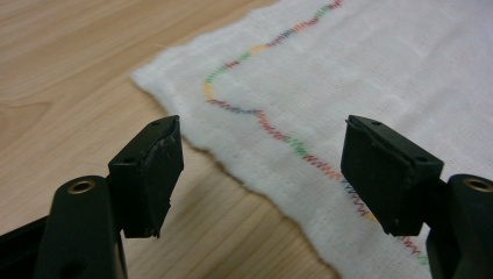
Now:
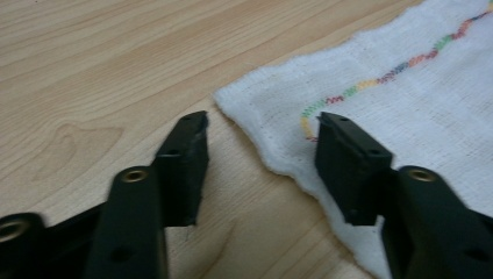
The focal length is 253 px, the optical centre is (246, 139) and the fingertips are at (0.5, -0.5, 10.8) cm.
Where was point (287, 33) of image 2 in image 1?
[194, 16]
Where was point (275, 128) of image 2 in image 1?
[183, 95]
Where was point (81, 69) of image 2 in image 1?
[9, 57]
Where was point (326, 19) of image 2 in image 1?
[226, 1]
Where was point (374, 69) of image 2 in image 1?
[265, 36]
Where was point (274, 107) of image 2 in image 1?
[182, 78]
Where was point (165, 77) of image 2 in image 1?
[88, 58]
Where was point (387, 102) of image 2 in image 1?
[274, 62]
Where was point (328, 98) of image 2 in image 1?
[226, 64]
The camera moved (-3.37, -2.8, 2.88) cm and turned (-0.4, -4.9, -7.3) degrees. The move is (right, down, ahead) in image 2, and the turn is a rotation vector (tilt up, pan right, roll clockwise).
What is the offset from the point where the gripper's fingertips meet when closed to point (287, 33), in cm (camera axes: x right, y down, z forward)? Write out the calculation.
Same point in image 1: (194, 16)
Lens distortion: small
Corrected for the turn = (194, 16) rotated by (0.4, 4.9, 7.3) degrees = (232, 11)
Disparity in x = 232 - 287 = -55 px
Pixels from centre = 232 - 246 = -14 px
Depth = (focal length * move right - pixels from centre * move ahead) / disparity = (253 * (-3.37) - (-14) * 2.88) / (-55) = (-852.61 - (-40.32)) / (-55) = -812.29 / (-55) = 14.8 cm
Right of the camera = (x - centre x) * depth / focal length = (287 - 246) * 14.8 / 253 = 2.4 cm
Down from the camera = (y - centre y) * depth / focal length = (33 - 139) * 14.8 / 253 = -6.2 cm
From the fingertips = (right, down, depth) - fingertips = (2.4, -6.2, 14.8) - (0.5, -0.5, 10.8) = (1.9, -5.7, 4.0) cm
Between the fingers? no
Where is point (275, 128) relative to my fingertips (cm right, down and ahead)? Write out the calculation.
Same point in image 1: (183, 95)
Lens distortion: small
Corrected for the turn = (183, 95) rotated by (0.4, 4.9, 7.3) degrees = (212, 88)
Disparity in x = 212 - 275 = -63 px
Pixels from centre = 212 - 246 = -34 px
Depth = (focal length * move right - pixels from centre * move ahead) / disparity = (253 * (-3.37) - (-34) * 2.88) / (-63) = (-852.61 - (-97.92)) / (-63) = -754.69 / (-63) = 12.0 cm
Right of the camera = (x - centre x) * depth / focal length = (275 - 246) * 12.0 / 253 = 1.4 cm
Down from the camera = (y - centre y) * depth / focal length = (128 - 139) * 12.0 / 253 = -0.5 cm
From the fingertips = (right, down, depth) - fingertips = (1.4, -0.5, 12.0) - (0.5, -0.5, 10.8) = (0.9, 0.0, 1.2) cm
Between the fingers? maybe
